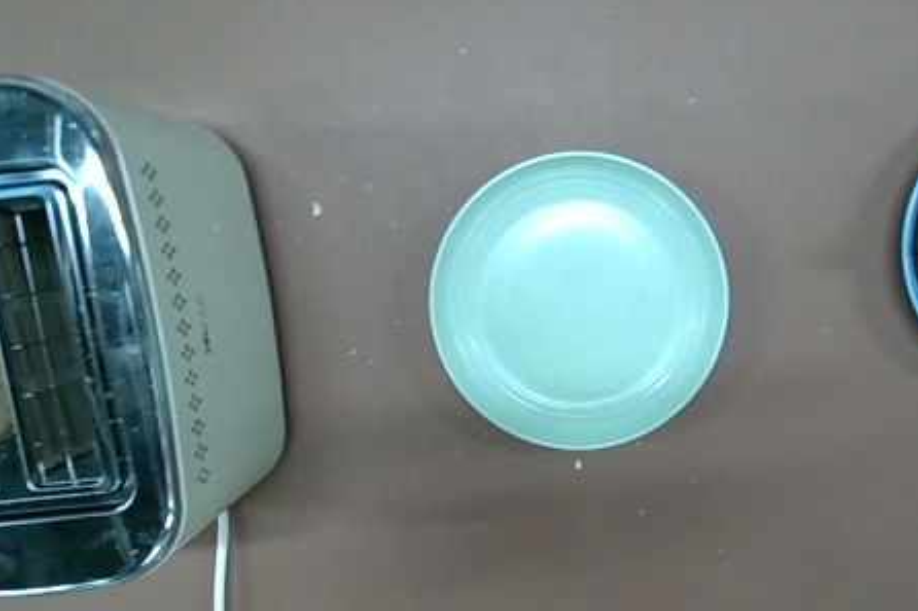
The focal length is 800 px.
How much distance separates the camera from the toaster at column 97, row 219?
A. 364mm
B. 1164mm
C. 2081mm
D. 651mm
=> A.
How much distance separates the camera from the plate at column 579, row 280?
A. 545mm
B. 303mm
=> A.
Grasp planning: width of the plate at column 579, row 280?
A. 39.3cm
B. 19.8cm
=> B.
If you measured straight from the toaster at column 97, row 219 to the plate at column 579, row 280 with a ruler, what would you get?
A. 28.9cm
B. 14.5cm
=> A.
